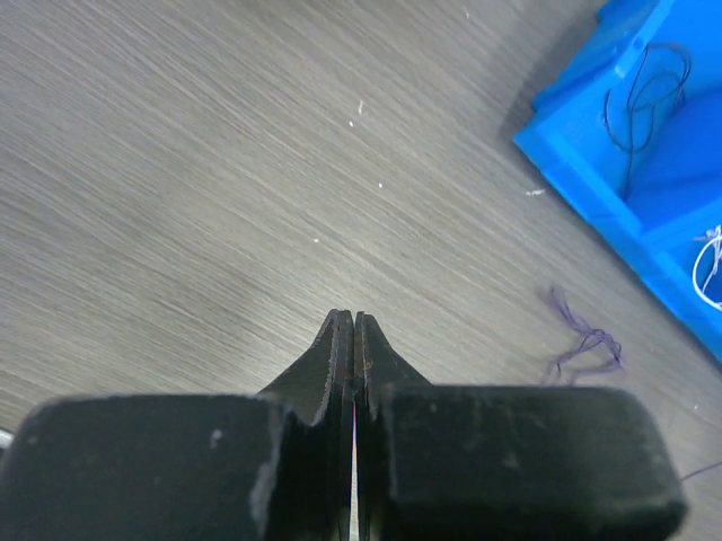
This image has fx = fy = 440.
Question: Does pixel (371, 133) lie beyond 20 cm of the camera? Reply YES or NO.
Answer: YES

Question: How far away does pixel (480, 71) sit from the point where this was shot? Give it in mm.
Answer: 406 mm

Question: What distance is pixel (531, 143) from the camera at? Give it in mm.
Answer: 376 mm

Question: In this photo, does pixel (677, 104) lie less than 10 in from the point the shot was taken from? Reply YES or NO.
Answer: NO

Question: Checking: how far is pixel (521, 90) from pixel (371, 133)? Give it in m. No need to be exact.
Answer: 0.16 m

